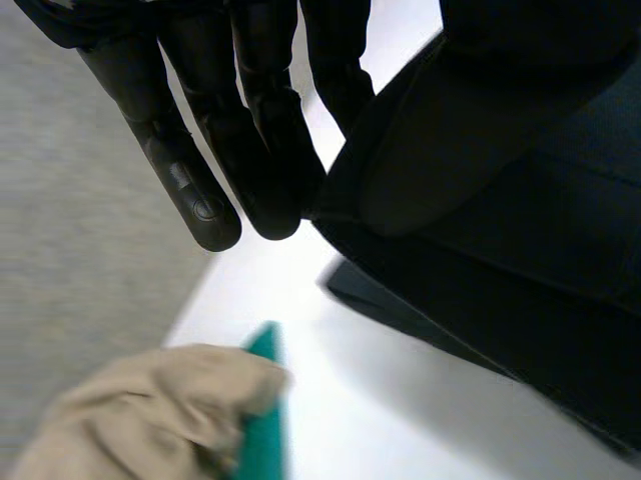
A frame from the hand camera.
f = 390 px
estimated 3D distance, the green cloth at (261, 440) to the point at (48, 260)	431 mm
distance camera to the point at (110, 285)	597 mm
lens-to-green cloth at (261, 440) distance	323 mm
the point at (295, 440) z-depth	303 mm
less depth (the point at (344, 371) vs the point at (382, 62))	the point at (344, 371)
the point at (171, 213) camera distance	635 mm
